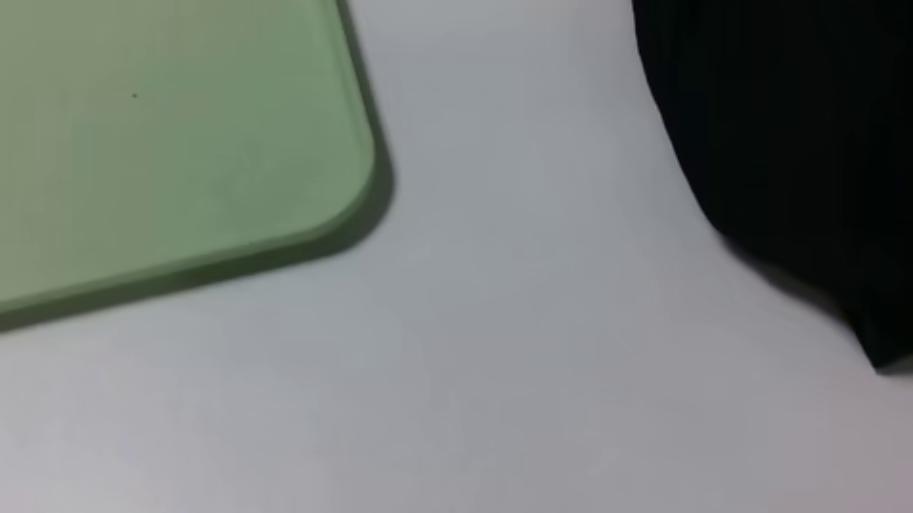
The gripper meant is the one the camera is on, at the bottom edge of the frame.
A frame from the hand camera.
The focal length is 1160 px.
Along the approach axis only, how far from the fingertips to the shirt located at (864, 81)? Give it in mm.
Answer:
293
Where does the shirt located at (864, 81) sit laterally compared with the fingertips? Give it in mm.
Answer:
right by 156
